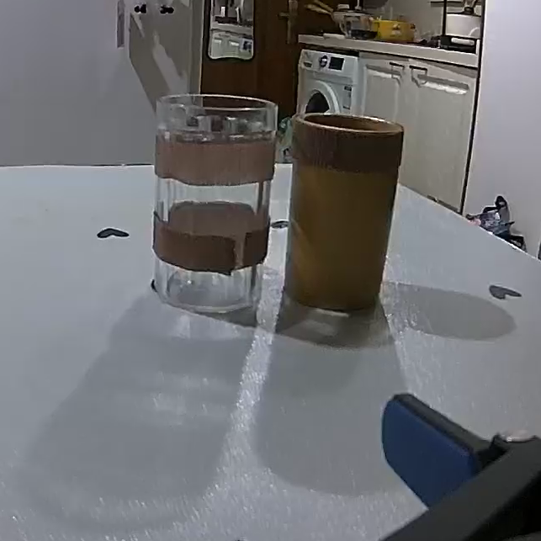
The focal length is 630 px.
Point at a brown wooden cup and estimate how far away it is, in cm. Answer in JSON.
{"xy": [342, 213], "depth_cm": 38.3}
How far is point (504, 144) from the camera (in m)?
1.785
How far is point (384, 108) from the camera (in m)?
2.524
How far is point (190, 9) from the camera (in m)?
1.290
